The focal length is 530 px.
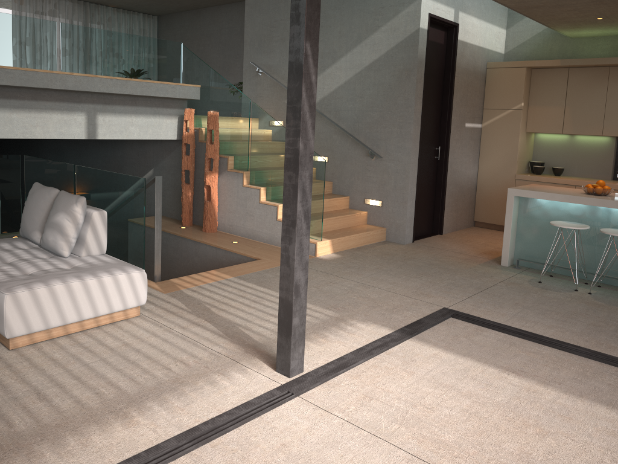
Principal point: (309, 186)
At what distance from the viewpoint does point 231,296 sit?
15.3 feet

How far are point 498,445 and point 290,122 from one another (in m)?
2.02

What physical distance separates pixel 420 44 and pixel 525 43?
8.71ft

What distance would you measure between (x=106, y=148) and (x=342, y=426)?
303 inches

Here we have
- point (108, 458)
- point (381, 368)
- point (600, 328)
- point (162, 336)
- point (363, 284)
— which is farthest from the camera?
point (363, 284)

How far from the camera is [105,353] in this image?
11.3 feet

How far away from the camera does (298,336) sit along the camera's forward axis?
3233 mm

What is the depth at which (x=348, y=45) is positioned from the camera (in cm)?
741

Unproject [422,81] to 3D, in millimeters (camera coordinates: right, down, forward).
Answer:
(1463, -1353, 6857)

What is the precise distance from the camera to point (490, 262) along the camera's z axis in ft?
20.6

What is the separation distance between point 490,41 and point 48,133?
636 centimetres

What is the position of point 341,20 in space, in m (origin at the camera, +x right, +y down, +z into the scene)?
(0.45, -2.33, 7.47)

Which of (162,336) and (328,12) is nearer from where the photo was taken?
(162,336)

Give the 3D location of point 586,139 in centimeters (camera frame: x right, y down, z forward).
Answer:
(411, -71, 789)

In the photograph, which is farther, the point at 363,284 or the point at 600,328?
the point at 363,284

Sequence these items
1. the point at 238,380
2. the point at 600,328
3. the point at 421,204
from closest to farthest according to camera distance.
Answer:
the point at 238,380
the point at 600,328
the point at 421,204

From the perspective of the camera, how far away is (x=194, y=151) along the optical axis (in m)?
7.44

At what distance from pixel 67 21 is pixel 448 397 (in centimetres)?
1335

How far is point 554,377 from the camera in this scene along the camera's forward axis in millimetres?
3442

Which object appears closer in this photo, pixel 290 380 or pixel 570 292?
pixel 290 380

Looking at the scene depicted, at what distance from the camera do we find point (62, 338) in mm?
3633

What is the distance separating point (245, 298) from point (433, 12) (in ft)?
14.6

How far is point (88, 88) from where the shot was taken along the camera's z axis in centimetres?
623
